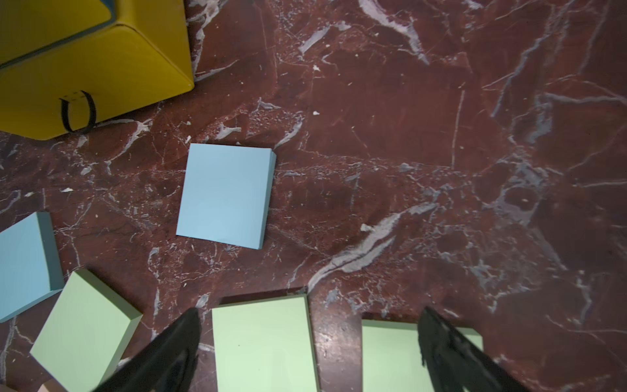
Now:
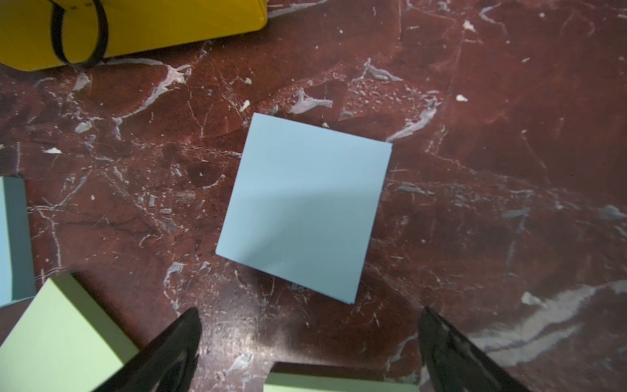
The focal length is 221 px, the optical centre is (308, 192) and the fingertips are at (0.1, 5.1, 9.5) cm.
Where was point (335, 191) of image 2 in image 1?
[242, 183]
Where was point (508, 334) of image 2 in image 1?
[355, 251]
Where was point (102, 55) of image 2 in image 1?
[94, 122]
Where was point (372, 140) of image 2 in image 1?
[260, 148]
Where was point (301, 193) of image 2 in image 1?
[223, 188]
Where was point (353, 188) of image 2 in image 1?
[252, 179]
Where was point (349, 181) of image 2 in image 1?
[249, 175]
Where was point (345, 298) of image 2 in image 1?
[254, 246]
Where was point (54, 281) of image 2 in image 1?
[77, 273]
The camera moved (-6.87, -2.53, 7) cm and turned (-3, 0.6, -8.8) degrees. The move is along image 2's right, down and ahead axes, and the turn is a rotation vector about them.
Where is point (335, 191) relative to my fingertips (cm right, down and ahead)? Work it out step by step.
In image 1: (242, 183)
Lens distortion: small
Corrected for the turn = (242, 183) rotated by (3, -0.6, 8.8) degrees = (242, 161)
Parallax in x = 242 − 335 = -93 px
Pixels from centre = 242 − 308 = -66 px
Depth = (focal length × move right − pixels from centre × move ahead) ÷ parallax = (221 × (-6.87) − (-66) × 7) ÷ (-93) = (-1518.27 − (-462)) ÷ (-93) = -1056.27 ÷ (-93) = 11.4 cm
Right of the camera = (x − centre x) × depth ÷ focal length = (335 − 308) × 11.4 ÷ 221 = 1.4 cm
Down from the camera = (y − centre y) × depth ÷ focal length = (191 − 192) × 11.4 ÷ 221 = -0.1 cm
From the fingertips = (right, down, depth) − fingertips = (1.4, -0.1, 11.4) − (0.1, 5.1, 9.5) = (1.3, -5.2, 1.9) cm
If I closed now, would that point be between the fingertips? no
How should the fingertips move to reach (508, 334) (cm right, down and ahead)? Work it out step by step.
In image 1: (355, 251)
Lens distortion: small
Corrected for the turn = (355, 251) rotated by (3, -0.6, 8.8) degrees = (343, 245)
Parallax in x = 343 − 508 = -165 px
Pixels from centre = 343 − 308 = 35 px
Depth = (focal length × move right − pixels from centre × move ahead) ÷ parallax = (221 × (-6.87) − 35 × 7) ÷ (-165) = (-1518.27 − 245) ÷ (-165) = -1763.27 ÷ (-165) = 10.7 cm
Right of the camera ≈ 9.8 cm
Down from the camera ≈ 6.4 cm
From the fingertips = (right, down, depth) − fingertips = (9.8, 6.4, 10.7) − (0.1, 5.1, 9.5) = (9.7, 1.3, 1.2) cm
If I closed now, would that point be between the fingertips? no
